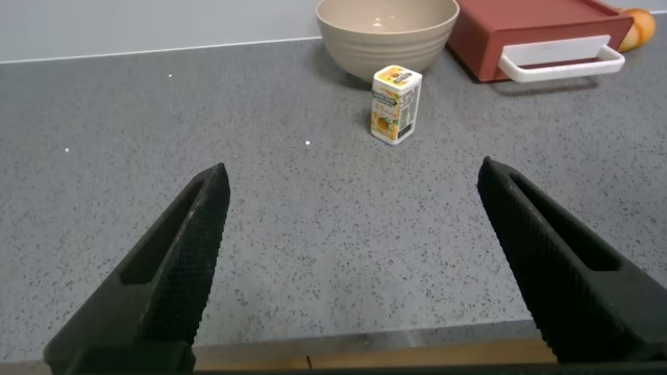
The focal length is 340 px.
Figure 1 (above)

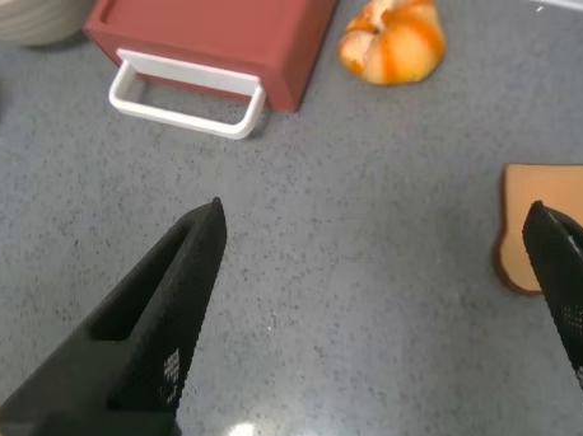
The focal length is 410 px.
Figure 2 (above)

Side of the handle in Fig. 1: right.
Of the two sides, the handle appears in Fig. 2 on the left.
